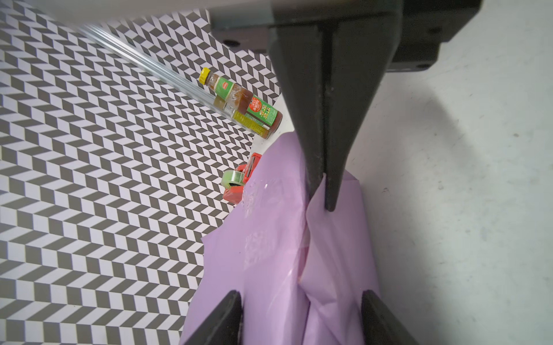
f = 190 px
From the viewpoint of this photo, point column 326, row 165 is 89 mm away.
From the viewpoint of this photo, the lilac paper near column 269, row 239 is 96 mm away.
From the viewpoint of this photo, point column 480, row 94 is 113 mm away.
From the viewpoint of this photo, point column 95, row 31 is 545 mm away.
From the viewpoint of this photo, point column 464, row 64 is 127 mm away.
